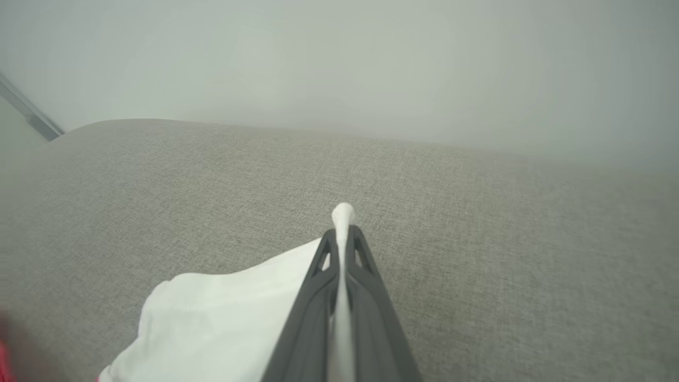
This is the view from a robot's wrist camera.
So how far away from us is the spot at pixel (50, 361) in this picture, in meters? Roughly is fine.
Approx. 0.14 m
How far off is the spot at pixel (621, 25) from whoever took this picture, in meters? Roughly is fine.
Approx. 0.21 m
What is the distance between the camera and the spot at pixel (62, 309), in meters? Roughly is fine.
Approx. 0.17 m
